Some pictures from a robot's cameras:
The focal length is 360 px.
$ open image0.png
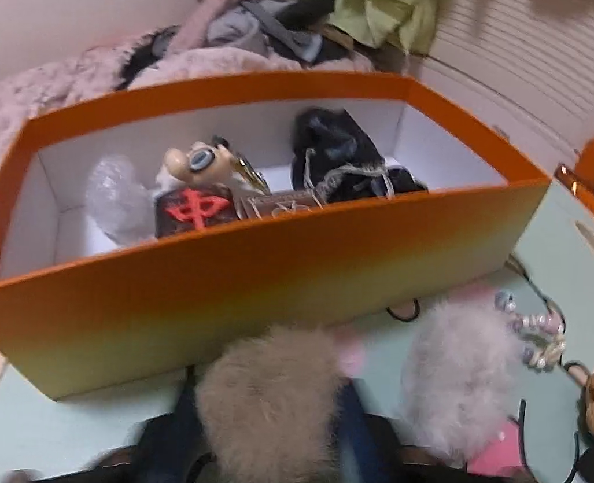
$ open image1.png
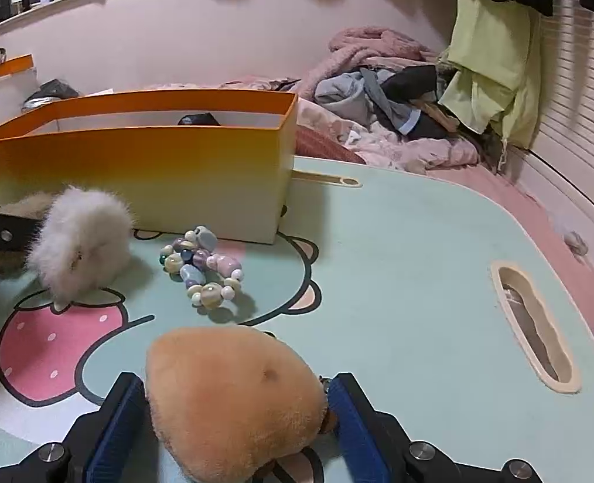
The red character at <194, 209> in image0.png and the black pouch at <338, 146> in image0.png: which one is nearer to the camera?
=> The red character, by the look of it.
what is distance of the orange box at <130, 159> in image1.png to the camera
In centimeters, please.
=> 17.5 centimetres from the camera.
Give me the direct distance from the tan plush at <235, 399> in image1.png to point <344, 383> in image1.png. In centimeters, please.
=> Somewhere around 3.5 centimetres.
